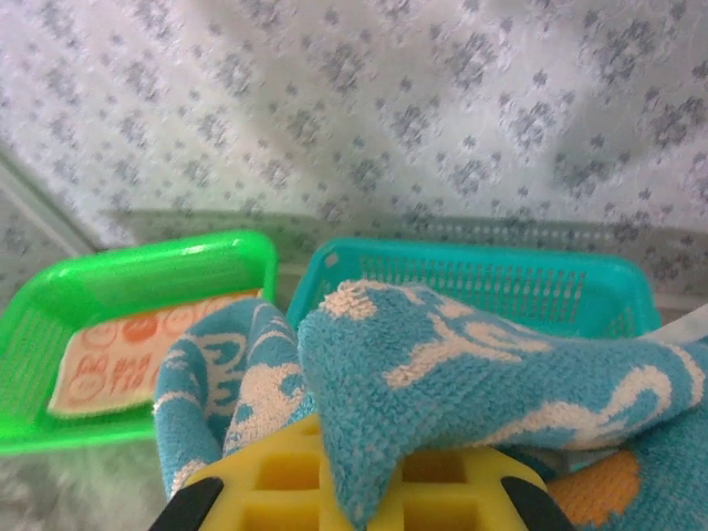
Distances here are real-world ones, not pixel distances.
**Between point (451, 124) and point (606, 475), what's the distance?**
The segment joining point (451, 124) and point (606, 475) has a length of 38.2 centimetres.

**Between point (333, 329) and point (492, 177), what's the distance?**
The segment joining point (333, 329) and point (492, 177) has a length of 43.0 centimetres.

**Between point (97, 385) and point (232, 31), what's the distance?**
The segment joining point (97, 385) and point (232, 31) has a length of 44.7 centimetres.

